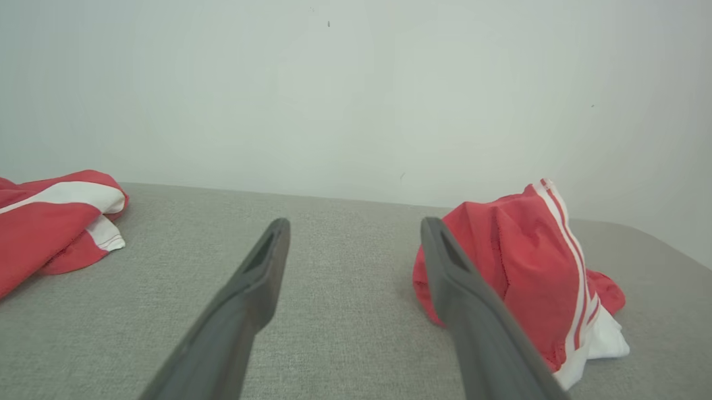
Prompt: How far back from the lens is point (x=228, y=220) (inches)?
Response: Approx. 14.8 in

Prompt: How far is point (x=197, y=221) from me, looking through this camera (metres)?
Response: Approx. 0.365 m

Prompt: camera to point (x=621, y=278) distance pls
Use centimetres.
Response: Approx. 39.6 cm

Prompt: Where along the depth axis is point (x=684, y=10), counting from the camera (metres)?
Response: Approx. 0.649 m

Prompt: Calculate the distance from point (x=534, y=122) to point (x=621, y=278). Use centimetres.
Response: Approx. 39.5 cm

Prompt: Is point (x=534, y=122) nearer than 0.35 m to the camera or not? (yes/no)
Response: No

